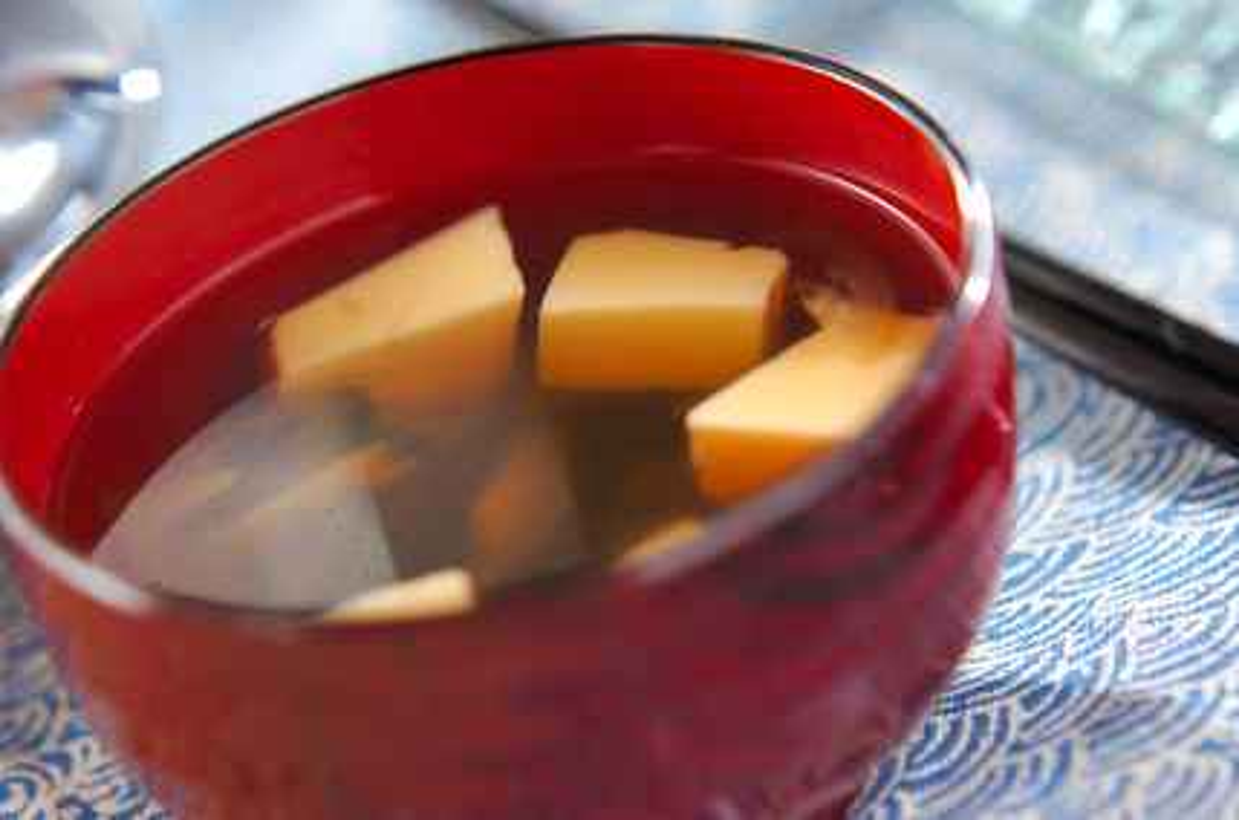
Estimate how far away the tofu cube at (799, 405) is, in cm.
56.7
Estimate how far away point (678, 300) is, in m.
0.586
